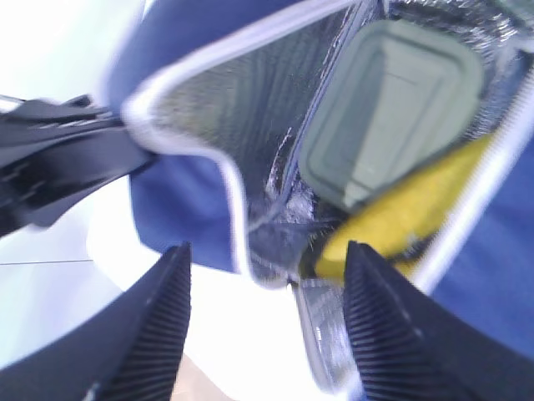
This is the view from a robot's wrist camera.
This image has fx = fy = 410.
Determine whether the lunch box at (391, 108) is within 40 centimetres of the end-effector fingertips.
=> yes
